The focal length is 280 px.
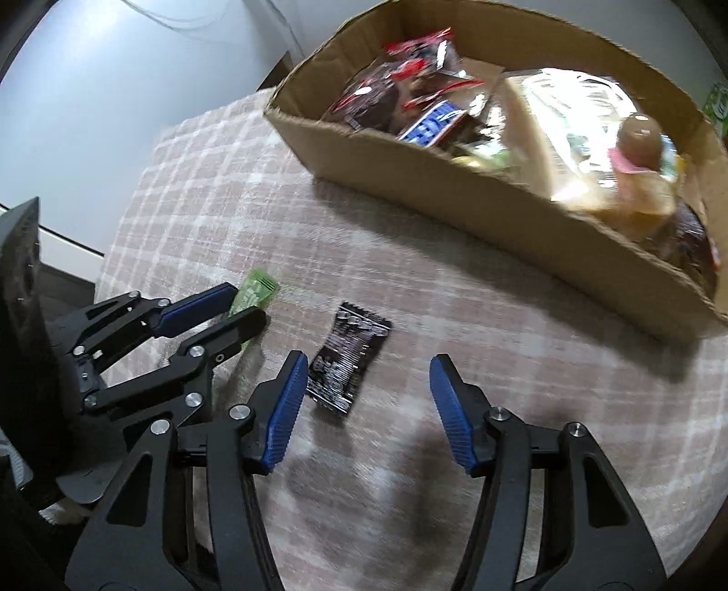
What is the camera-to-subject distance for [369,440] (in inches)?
4.61

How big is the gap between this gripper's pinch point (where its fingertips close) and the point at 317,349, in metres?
0.027

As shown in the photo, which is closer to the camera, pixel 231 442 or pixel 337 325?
pixel 231 442

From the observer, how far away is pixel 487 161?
0.388ft

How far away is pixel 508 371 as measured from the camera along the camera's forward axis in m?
0.109

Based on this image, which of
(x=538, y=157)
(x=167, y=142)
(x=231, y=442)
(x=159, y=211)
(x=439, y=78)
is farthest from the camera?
(x=167, y=142)

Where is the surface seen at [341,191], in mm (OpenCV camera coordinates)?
(-14, -56, 157)

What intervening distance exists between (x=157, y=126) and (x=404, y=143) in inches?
17.37

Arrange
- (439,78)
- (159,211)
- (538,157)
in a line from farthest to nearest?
(159,211), (439,78), (538,157)

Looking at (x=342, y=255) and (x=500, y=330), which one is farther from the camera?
(x=342, y=255)

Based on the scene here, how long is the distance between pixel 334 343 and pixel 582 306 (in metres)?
0.123

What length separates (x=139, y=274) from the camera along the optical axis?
0.207 metres

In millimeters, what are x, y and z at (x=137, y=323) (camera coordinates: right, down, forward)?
(-122, 20, 113)

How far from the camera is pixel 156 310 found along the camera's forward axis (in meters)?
0.122

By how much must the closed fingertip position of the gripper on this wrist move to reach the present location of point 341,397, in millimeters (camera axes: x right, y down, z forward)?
(-12, 13, -10)

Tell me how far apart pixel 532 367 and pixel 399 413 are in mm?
64

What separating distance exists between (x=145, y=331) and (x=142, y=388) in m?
0.053

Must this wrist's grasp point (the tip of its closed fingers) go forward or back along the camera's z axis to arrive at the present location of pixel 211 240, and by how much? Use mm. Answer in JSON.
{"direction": "forward", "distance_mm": 52}

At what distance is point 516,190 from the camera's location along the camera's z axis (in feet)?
0.228

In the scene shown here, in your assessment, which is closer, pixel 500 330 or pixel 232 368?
pixel 500 330

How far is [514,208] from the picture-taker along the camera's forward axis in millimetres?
80

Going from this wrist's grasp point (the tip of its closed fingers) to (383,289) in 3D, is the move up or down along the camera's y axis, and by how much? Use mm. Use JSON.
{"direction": "up", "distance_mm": 35}

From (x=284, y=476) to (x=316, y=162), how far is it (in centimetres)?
17.0

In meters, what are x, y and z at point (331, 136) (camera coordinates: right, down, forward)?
(-0.013, -0.059, 0.097)

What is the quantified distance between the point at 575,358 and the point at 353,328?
0.108 m

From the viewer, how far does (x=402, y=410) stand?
0.117 m

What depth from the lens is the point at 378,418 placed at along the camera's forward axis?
0.119 meters
